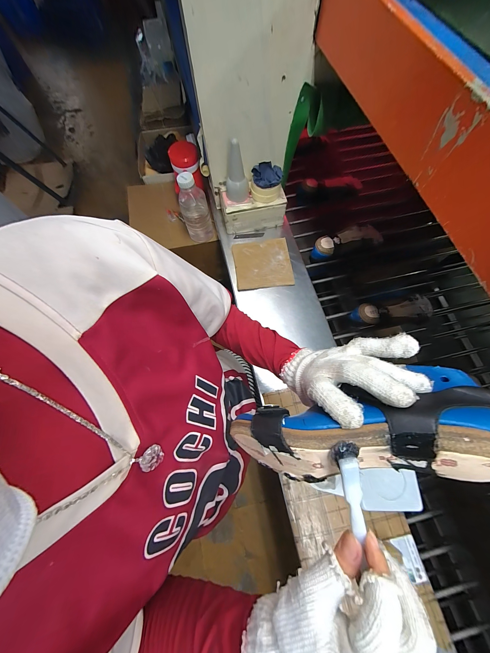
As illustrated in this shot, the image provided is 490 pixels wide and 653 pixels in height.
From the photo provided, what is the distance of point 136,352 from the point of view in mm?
202

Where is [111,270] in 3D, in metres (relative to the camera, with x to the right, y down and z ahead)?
(-0.105, -0.044, 0.178)

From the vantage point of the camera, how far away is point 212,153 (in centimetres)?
65.2

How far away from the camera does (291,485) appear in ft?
1.658

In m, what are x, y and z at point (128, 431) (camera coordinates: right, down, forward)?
(-0.093, 0.084, 0.181)

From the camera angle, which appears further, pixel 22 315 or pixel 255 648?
pixel 255 648

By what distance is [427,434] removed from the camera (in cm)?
16.0

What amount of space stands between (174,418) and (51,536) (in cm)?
10.6

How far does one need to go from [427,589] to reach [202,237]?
1.069m

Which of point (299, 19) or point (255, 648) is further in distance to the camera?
point (299, 19)

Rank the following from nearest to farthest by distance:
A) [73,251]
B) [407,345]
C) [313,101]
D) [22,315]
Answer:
[22,315], [73,251], [407,345], [313,101]

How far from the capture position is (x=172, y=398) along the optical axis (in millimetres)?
228

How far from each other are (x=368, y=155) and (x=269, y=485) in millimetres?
1645

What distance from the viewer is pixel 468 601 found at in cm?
68.0

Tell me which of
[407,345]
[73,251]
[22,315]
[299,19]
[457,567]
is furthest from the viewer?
[457,567]

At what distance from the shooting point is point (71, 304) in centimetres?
16.1

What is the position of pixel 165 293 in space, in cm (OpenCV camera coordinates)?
(-7.6, -3.1, 21.7)

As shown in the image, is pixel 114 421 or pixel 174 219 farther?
pixel 174 219

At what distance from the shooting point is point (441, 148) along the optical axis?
0.905 feet

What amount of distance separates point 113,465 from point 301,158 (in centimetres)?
118.8

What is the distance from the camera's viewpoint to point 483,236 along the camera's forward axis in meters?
0.257

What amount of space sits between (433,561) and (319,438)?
101.1 cm

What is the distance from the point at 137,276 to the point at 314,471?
0.231 metres
